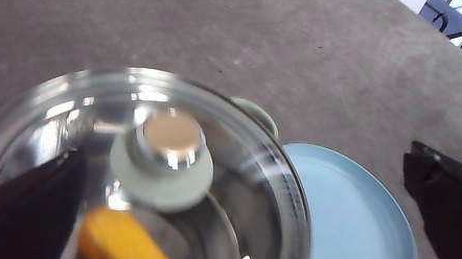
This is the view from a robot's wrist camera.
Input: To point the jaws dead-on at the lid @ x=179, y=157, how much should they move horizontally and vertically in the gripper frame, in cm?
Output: 4.4 centimeters left, 9.1 centimeters down
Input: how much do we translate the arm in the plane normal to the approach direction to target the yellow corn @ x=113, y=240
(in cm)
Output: 3.0 centimeters left, 0.3 centimeters down
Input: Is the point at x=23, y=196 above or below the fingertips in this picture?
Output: below
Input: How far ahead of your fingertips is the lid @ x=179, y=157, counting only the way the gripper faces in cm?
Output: 14.9 centimeters
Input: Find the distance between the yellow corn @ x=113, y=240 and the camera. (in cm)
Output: 10.7 centimeters
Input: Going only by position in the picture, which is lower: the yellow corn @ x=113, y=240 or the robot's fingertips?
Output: the yellow corn @ x=113, y=240
